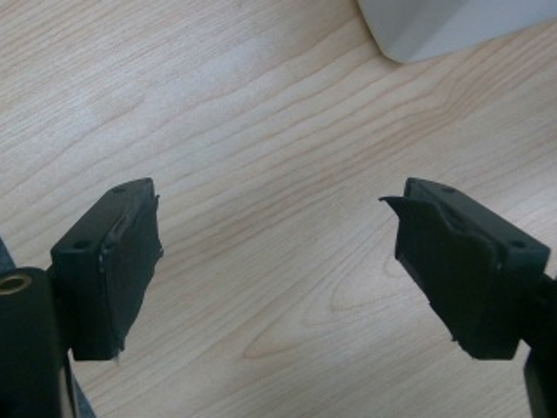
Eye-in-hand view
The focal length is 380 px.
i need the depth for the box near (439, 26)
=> 15.2 cm
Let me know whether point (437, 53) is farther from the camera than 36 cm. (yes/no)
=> No
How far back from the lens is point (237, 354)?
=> 17.4 cm
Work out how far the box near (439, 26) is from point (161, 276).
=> 15.7 cm
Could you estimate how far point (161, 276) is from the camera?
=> 17.3 cm
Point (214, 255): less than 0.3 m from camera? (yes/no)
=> Yes
